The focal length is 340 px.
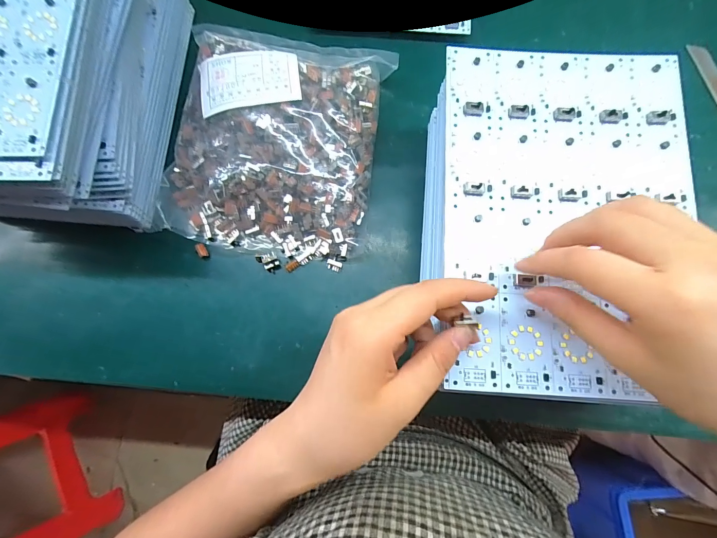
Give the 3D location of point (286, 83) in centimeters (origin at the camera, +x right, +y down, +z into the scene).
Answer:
(-6.1, -15.6, 28.5)

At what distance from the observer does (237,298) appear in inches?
11.92

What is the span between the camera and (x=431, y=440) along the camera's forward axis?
31.8 cm

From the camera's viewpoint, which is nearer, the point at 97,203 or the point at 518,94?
the point at 518,94

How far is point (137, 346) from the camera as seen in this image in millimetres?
292

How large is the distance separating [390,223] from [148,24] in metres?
0.278

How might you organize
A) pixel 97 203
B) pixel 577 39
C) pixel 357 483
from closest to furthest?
pixel 357 483, pixel 97 203, pixel 577 39

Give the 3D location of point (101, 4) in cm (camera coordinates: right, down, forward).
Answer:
(-18.4, -18.9, 24.3)

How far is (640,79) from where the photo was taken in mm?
243

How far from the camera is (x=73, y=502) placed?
76.1 centimetres

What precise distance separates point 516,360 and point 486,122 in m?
0.163

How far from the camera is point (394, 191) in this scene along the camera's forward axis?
0.320 m

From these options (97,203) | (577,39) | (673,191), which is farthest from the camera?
(577,39)

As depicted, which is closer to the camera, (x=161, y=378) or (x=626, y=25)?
(x=161, y=378)

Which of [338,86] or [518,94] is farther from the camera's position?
[338,86]

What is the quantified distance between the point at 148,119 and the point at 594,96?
0.359m

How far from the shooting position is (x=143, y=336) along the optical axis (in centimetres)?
29.4

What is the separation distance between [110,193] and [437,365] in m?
0.268

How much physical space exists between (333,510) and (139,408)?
959 mm

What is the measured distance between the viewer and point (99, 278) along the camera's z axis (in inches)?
12.02

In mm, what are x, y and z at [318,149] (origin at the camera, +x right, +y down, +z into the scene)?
(-34, -102, 290)

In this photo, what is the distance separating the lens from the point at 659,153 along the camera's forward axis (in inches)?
9.16

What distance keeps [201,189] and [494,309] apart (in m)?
0.262
